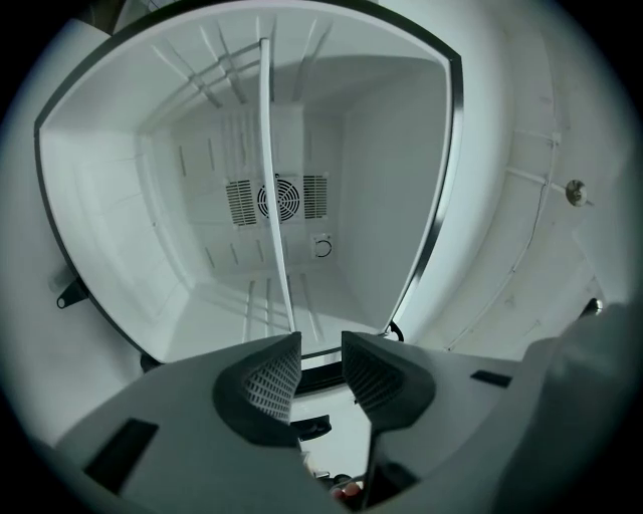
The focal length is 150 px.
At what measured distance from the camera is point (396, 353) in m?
0.061

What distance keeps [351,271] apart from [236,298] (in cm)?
25.3

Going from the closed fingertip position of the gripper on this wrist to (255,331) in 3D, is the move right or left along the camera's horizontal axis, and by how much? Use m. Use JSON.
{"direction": "left", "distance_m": 0.125}

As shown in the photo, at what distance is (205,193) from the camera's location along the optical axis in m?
0.236

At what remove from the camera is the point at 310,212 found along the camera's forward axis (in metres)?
0.314

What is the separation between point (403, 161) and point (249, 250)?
12.88 inches

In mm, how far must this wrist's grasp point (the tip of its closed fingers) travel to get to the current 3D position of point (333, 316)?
167

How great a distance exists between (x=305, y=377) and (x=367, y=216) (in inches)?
10.82

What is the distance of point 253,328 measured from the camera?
0.241 meters

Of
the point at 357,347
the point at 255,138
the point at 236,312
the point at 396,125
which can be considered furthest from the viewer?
the point at 236,312

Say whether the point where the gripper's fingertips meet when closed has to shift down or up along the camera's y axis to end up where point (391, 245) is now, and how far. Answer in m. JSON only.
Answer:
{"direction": "up", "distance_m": 0.068}

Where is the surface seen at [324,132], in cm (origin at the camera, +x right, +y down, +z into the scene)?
(0.3, -23.0, 23.5)

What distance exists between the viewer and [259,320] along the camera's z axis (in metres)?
0.255

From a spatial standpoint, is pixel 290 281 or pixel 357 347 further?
pixel 290 281

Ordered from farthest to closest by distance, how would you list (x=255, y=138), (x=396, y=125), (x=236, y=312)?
(x=236, y=312), (x=255, y=138), (x=396, y=125)

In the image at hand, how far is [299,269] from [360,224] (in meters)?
0.187

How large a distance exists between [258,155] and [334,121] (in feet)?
0.497

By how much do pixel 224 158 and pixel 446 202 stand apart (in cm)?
34.0

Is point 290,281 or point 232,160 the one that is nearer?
point 232,160

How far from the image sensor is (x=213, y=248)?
29.7 cm

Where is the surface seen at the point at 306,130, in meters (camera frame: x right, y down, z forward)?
(-0.028, -0.227, 0.226)

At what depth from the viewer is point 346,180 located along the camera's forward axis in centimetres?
27.6

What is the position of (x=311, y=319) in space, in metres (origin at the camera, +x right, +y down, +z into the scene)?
(-0.019, 0.116, 0.260)

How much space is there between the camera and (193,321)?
0.234 m

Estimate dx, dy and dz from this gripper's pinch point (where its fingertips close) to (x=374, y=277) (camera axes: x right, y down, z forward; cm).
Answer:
(8.1, -1.6, 14.0)

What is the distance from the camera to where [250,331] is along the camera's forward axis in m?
0.236

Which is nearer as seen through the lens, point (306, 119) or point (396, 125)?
point (396, 125)
